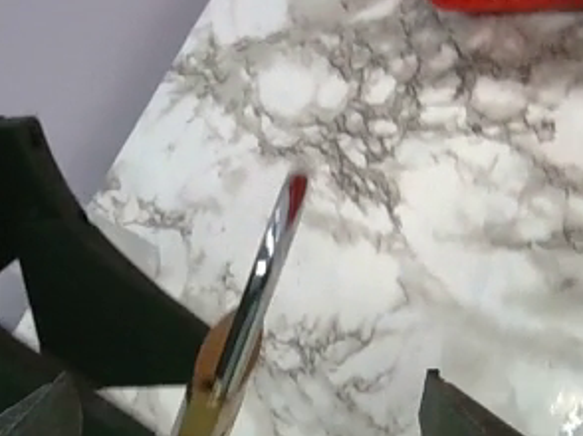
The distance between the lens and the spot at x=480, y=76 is 42.9 centimetres.
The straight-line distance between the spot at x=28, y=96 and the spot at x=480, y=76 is 42.4 centimetres.
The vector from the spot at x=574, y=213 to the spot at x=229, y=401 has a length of 19.6 centimetres.
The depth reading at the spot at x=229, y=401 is 22.1 centimetres.
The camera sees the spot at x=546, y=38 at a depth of 40.8 centimetres.
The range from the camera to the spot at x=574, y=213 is 34.5 centimetres.
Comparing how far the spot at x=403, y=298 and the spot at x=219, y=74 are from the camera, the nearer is the spot at x=403, y=298.
